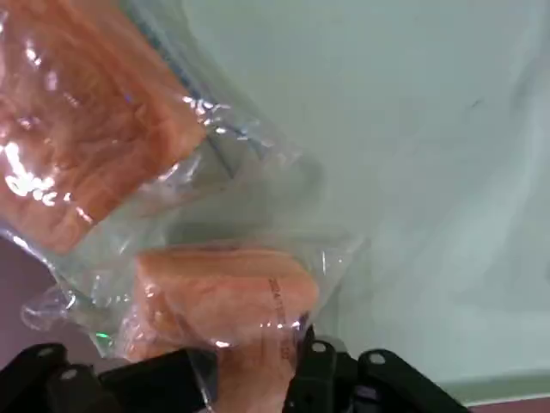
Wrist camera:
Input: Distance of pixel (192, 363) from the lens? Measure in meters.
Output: I'd estimate 0.106 m.
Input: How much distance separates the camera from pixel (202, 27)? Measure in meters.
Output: Approximately 0.127 m.
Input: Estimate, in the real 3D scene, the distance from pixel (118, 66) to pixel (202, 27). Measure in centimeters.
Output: It comes to 4.5 cm.
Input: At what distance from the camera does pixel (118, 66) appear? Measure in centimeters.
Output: 9.8 cm or so.
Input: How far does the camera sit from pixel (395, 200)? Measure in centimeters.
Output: Looks like 15.4 cm.
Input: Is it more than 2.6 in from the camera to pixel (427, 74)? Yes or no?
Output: Yes.
